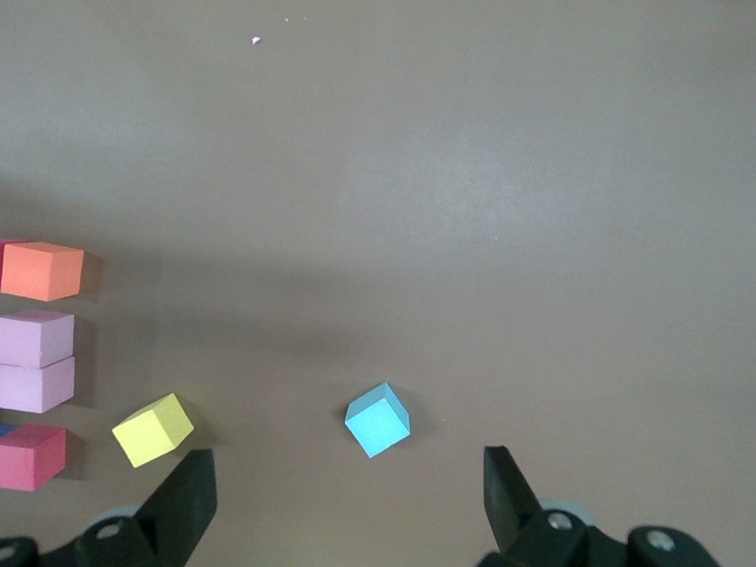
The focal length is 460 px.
Question: How much lateral travel brings the tool tip in line with the loose sky-blue cube?
Answer: Right: 0.5 inches.

Question: How far in front of the end effector tip, along its axis, is the loose sky-blue cube?
Answer: 15.5 inches.

